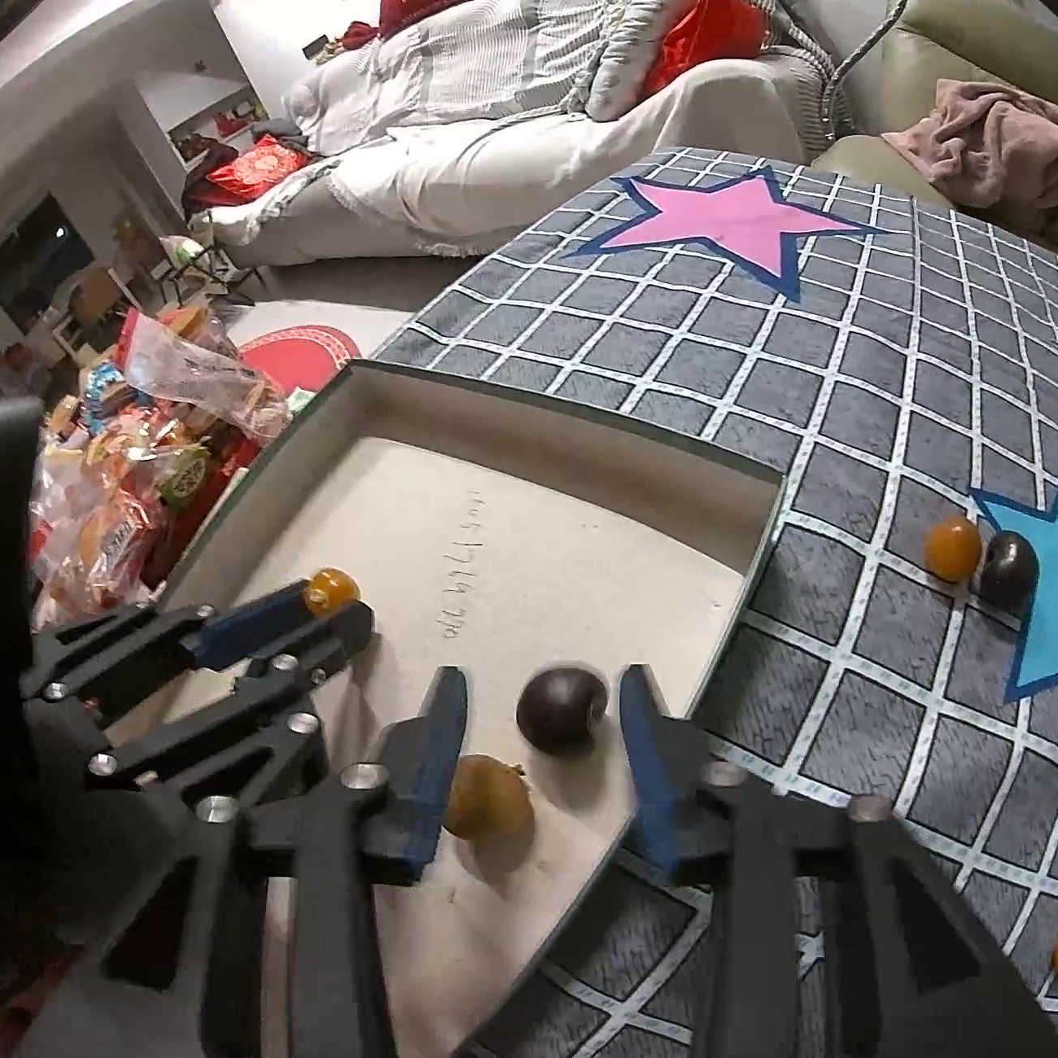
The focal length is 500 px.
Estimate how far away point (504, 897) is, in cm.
12.4
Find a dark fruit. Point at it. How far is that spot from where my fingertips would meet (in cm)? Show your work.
Where the fingertips would meet: pixel (544, 694), depth: about 12.9 cm
Dark fruit: pixel (563, 703), depth: about 12.9 cm
Forward = object depth - fingertip depth = 12.9 - 12.9 = 0.0 cm
Right of the fingertips: about 0.5 cm
Down from the fingertips: about 0.2 cm
Total distance = sqrt(forward^2 + right^2 + down^2) = sqrt(0.0^2 + 0.5^2 + 0.2^2) = 0.5 cm
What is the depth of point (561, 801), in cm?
13.6
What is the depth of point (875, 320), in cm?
20.4
